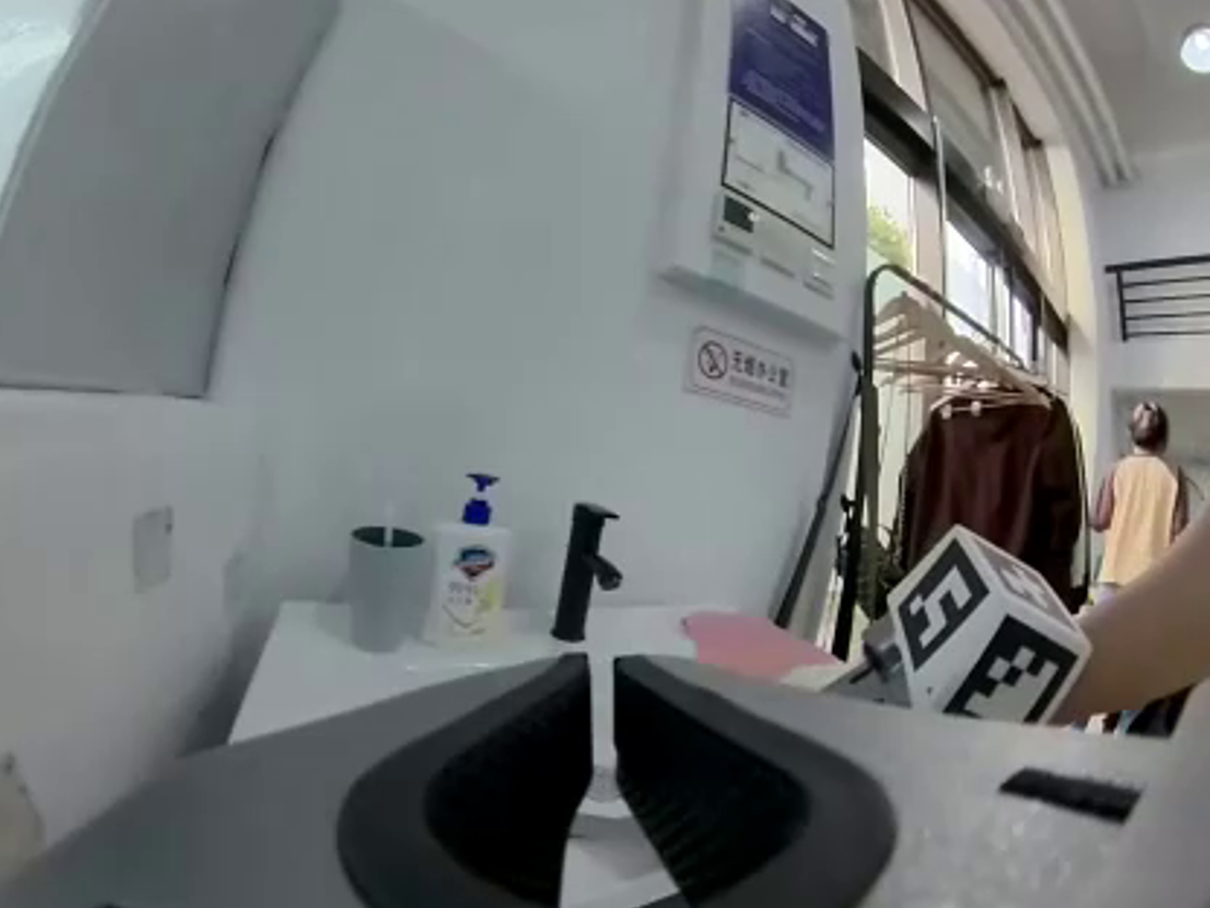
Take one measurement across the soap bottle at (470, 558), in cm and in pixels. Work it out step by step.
True size ≈ 19.0 cm
Endpoints: (461, 639), (481, 474)
Apparent size = √((481 - 461)² + (639 - 474)²) = 166 px
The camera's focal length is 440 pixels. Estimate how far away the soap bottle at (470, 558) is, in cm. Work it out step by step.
Depth = focal length × true size / apparent size = 440 × 19.0 / 166 = 50.4 cm
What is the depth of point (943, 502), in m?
1.21
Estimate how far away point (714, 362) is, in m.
0.76
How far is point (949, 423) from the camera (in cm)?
124.0
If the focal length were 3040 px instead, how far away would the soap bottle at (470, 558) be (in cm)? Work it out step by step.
Depth = focal length × true size / apparent size = 3040 × 19.0 / 166 = 348.0 cm
